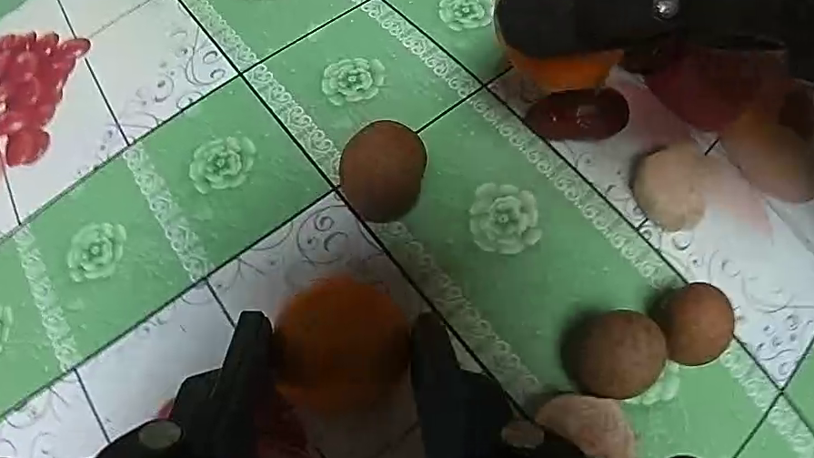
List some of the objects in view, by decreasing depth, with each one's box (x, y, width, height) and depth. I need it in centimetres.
round brown fruit: [5, 126, 45, 41], 18.6 cm
round brown fruit: [339, 120, 88, 102], 13.9 cm
beige round nut: [632, 142, 75, 90], 13.5 cm
round brown fruit: [567, 310, 101, 90], 10.9 cm
round brown fruit: [658, 282, 77, 84], 10.8 cm

